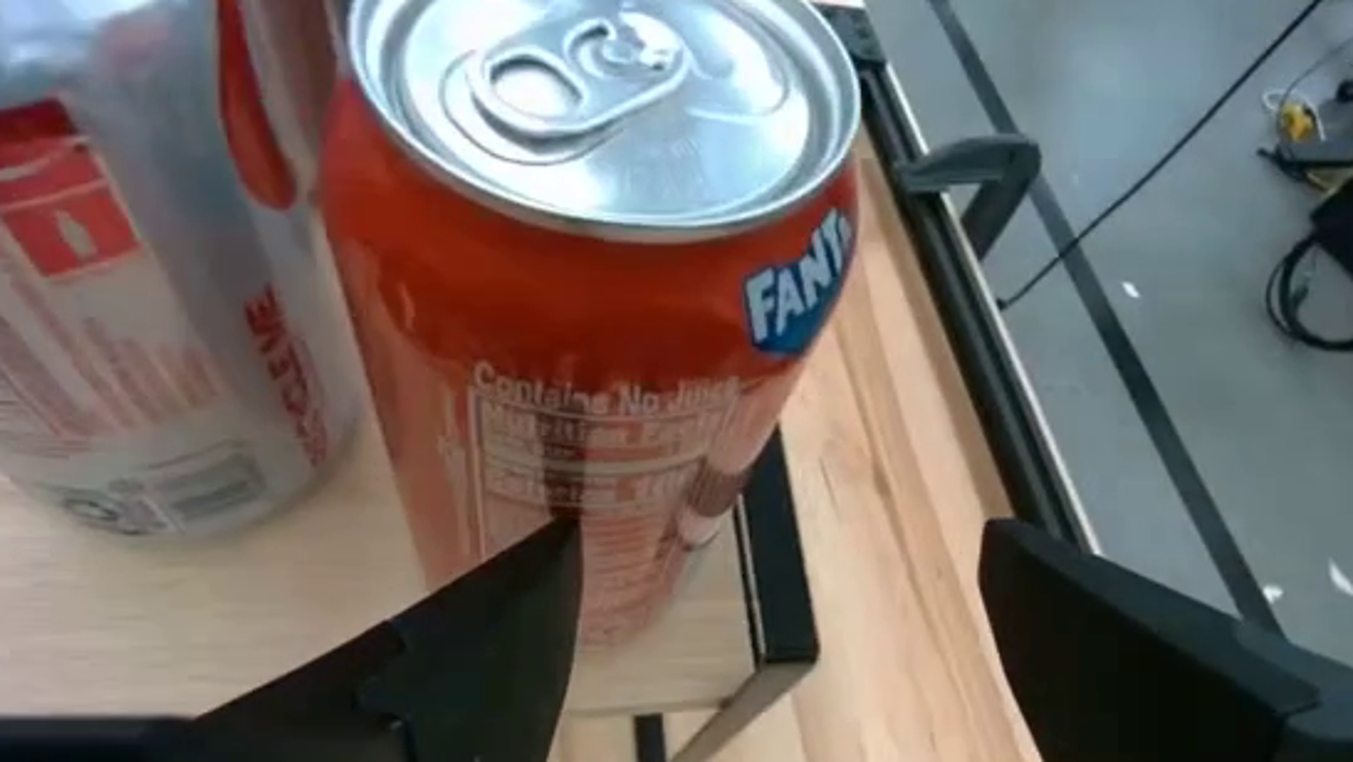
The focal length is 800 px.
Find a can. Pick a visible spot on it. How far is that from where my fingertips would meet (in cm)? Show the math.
Where the fingertips would meet: pixel (793, 544), depth ≈ 10.9 cm
Can: pixel (592, 211), depth ≈ 7.5 cm
Forward = object depth − fingertip depth = 7.5 − 10.9 = -3.4 cm
Right of the fingertips ≈ -2.2 cm
Down from the fingertips ≈ -3.7 cm
Total distance = √(forward² + right² + down²) = √((-3.4)² + (-2.2)² + (-3.7)²) = 5.5 cm
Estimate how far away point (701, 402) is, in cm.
9.3
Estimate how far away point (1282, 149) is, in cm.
224.7
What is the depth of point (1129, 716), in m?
0.07
